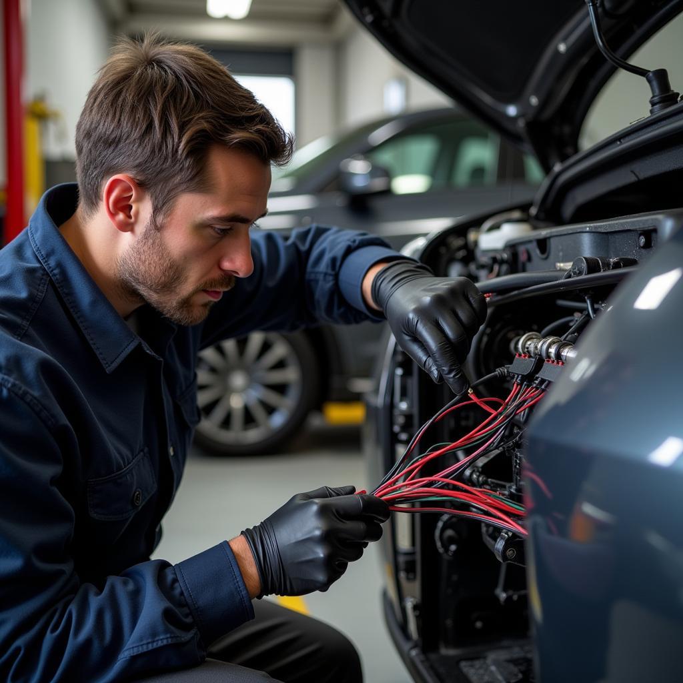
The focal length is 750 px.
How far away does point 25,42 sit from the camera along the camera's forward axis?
13.7 ft

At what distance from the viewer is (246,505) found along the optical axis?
2746 mm

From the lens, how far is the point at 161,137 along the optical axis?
1063mm

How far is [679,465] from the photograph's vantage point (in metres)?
0.55

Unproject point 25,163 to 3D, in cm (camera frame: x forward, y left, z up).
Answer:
(420, 179, 100)

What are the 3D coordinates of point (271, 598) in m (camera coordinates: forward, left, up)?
(2.20, 0.21, -0.76)

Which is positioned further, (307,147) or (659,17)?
(307,147)

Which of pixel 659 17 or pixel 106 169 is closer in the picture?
pixel 106 169

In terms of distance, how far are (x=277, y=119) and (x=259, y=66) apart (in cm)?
1037

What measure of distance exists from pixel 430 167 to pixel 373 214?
19.8 inches

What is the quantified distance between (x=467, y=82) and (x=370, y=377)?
71.2 inches

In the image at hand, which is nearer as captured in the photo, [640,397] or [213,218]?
[640,397]

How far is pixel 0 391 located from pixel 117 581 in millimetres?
269

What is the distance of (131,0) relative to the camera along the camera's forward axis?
9.68 m

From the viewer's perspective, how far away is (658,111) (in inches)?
44.6

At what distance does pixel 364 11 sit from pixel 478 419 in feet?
3.08

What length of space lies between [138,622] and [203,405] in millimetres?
2464

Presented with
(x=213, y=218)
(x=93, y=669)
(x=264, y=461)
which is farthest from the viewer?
(x=264, y=461)

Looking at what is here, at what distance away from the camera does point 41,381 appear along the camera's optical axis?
0.89 metres

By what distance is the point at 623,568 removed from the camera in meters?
0.58

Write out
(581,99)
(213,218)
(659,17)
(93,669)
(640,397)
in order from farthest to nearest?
(581,99) > (659,17) > (213,218) > (93,669) > (640,397)

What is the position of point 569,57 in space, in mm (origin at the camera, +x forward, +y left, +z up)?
(1560, -478, 594)

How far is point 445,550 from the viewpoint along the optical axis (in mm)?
1301
